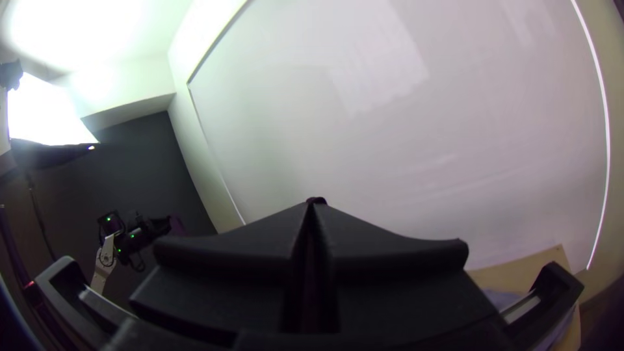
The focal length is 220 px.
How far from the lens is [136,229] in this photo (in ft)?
1.34

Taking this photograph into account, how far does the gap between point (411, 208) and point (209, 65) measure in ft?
3.99

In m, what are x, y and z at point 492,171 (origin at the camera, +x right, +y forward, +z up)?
(0.534, 0.502, -0.067)

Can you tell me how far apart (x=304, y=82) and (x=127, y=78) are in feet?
4.61

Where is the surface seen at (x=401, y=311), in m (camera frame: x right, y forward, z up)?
(0.016, 0.030, -0.029)

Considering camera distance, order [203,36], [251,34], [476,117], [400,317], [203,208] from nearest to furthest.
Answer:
[400,317] < [476,117] < [251,34] < [203,36] < [203,208]

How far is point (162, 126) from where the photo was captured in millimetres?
1602

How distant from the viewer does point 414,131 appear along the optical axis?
0.62m

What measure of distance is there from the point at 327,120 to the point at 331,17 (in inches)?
14.45

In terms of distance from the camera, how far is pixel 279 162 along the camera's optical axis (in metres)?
0.99

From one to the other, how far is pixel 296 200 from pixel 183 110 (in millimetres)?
1118

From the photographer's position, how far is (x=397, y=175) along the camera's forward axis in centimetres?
69.3

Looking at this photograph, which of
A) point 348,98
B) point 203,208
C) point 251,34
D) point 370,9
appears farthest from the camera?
point 203,208

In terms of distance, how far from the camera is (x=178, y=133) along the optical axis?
1620 millimetres

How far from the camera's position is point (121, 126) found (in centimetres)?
131.3

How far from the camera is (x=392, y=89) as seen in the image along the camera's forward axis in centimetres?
62.5

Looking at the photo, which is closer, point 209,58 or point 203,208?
point 209,58

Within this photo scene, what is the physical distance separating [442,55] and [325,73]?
15.45 inches

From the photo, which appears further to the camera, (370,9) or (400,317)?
(370,9)

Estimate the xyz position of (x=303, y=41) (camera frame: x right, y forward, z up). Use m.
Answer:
(-0.034, 0.745, 0.392)

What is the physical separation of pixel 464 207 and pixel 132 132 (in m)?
2.14

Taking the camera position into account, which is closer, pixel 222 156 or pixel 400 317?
pixel 400 317

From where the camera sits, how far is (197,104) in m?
1.29
